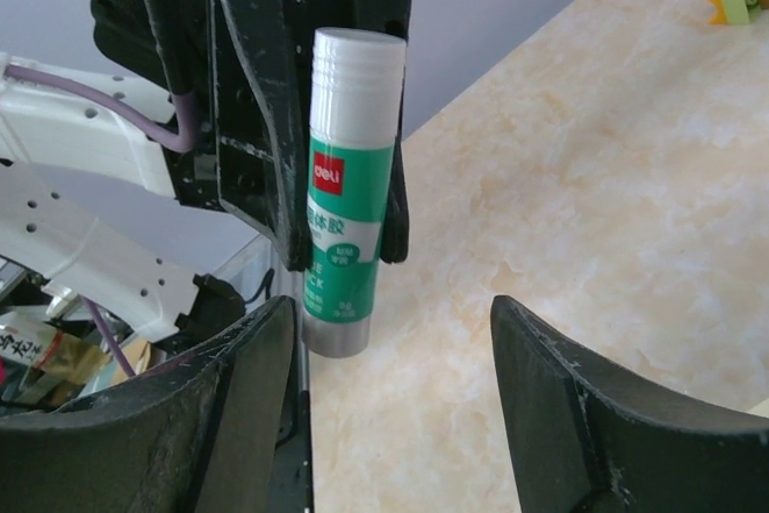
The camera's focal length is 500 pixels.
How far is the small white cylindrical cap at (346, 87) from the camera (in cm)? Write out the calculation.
Actual span ≈ 1.9 cm
Edge pixels: (313, 85), (400, 92)
Apparent span = √((400 - 313)² + (92 - 85)²) = 87 px
Distance from the camera = focal length × actual span / apparent span = 500 × 1.9 / 87 = 10.9 cm
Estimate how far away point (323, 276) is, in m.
0.126
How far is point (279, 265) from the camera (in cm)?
72.8
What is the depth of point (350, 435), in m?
0.462
